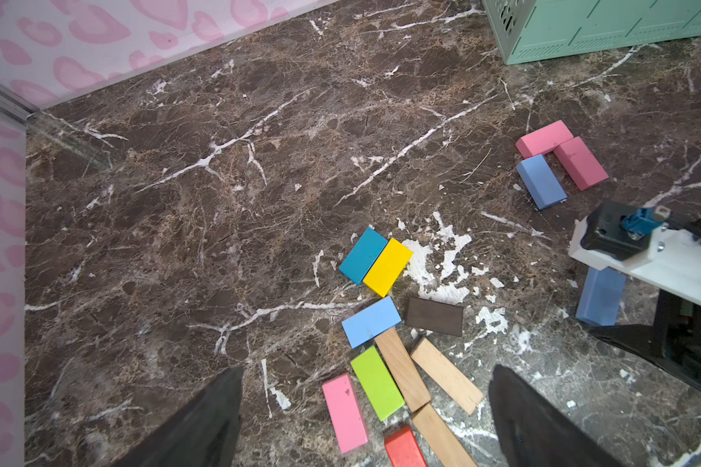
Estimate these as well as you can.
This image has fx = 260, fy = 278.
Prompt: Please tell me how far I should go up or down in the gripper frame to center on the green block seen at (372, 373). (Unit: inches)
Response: down: 6.1

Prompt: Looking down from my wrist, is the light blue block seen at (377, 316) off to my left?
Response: No.

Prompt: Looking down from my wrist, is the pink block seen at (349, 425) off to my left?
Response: Yes.

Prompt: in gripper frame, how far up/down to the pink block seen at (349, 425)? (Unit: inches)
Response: down: 7.4

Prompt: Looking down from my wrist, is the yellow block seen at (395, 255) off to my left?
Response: No.

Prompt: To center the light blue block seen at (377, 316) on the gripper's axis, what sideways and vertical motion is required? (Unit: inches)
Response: right: 0.5 / down: 4.6

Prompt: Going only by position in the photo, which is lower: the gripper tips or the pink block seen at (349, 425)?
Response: The pink block seen at (349, 425).

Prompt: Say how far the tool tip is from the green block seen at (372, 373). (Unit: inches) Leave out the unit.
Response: 7.7

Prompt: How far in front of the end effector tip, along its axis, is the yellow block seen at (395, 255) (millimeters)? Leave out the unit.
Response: 198

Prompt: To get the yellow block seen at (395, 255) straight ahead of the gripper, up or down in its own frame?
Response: down

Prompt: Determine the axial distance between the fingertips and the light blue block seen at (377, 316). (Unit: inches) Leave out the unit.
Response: 6.0

